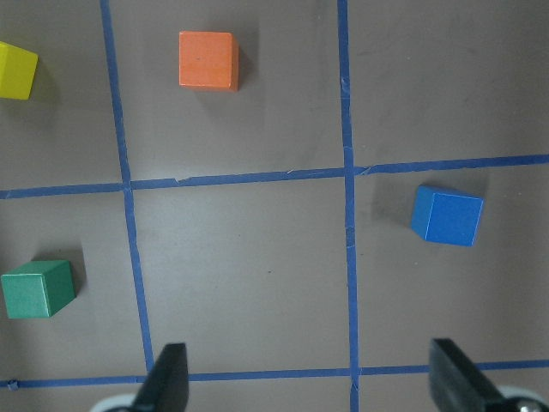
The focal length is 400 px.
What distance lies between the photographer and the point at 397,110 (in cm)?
41.8

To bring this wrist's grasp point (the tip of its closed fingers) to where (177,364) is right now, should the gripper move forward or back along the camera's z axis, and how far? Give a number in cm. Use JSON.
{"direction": "back", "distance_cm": 2.8}

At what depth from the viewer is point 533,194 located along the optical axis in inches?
16.87

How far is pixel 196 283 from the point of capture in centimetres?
46.2

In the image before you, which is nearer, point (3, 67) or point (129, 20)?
point (3, 67)

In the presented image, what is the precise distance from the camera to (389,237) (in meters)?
0.44

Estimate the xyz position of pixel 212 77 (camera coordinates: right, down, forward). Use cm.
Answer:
(-5.9, -11.9, 37.1)

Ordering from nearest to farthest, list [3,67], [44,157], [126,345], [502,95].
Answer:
[3,67] → [502,95] → [44,157] → [126,345]

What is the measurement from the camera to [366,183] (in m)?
0.43

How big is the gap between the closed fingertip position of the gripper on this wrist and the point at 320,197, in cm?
28.9

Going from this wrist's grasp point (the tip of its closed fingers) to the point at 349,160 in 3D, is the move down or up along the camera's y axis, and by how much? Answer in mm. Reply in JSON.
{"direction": "up", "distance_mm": 106}

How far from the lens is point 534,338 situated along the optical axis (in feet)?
1.50

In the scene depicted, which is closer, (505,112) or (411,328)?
(505,112)

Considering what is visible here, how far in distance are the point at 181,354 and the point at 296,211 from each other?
0.31m

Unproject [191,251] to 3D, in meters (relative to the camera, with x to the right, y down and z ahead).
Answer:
(-0.097, 0.052, 0.456)

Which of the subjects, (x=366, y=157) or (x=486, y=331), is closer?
(x=366, y=157)

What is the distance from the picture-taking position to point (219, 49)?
1.200ft

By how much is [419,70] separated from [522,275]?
25.4cm

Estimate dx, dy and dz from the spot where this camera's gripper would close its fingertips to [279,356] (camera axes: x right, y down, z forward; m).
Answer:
(-0.008, 0.122, 0.315)

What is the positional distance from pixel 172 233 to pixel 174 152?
0.302ft

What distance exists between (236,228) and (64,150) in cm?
20.7

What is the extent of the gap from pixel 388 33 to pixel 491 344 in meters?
0.37

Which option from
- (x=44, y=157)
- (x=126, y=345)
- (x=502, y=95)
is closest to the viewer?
(x=502, y=95)

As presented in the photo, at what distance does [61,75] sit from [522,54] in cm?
48.0

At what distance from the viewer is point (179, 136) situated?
0.43 meters

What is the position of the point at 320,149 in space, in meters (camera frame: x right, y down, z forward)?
(0.047, -0.061, 0.429)

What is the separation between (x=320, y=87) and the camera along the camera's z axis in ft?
1.37
